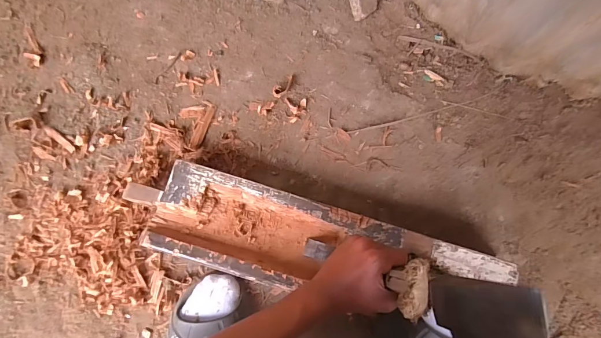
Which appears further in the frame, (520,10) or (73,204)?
(73,204)

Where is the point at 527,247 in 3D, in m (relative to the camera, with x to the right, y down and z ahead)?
(0.380, 0.131, 0.553)

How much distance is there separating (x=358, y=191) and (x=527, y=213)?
0.943 ft

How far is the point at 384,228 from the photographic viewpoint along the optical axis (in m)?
0.504

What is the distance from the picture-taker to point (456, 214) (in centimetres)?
56.2

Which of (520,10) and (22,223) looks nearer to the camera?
(520,10)

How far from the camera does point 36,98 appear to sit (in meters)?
0.573

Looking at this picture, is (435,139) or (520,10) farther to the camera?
(435,139)

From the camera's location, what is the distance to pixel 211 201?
0.518 metres

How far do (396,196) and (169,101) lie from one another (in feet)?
1.347

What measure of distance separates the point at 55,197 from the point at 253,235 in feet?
1.047

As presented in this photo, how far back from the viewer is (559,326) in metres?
0.537

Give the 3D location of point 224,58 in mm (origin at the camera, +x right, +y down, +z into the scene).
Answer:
(-127, -187, 582)

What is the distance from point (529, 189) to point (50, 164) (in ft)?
2.589

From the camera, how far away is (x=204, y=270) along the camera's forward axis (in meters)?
0.550

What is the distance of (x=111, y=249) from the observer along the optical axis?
1.754ft

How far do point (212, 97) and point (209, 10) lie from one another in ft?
0.495

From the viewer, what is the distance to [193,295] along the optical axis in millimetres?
523

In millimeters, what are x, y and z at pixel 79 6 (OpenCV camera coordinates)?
(-364, -270, 578)

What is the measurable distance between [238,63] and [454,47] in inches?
15.20

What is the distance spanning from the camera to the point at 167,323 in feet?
1.764
